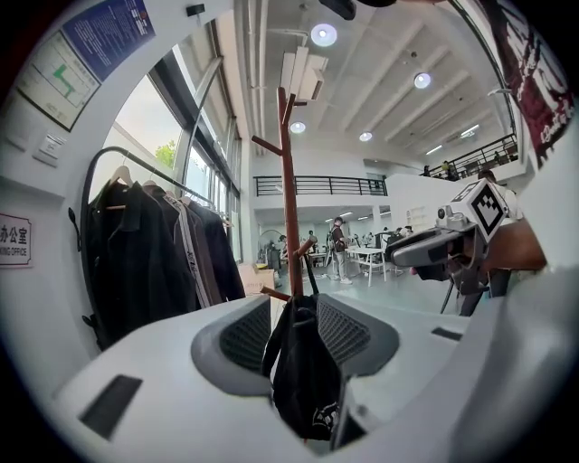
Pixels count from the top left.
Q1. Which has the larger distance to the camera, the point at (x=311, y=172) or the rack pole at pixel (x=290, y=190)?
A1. the point at (x=311, y=172)

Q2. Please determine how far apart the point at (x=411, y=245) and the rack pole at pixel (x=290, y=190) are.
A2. 0.9 feet

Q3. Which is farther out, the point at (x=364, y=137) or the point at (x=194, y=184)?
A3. the point at (x=364, y=137)

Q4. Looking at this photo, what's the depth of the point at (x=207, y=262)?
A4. 1.9 feet

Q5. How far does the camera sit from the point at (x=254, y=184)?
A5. 15.8 feet

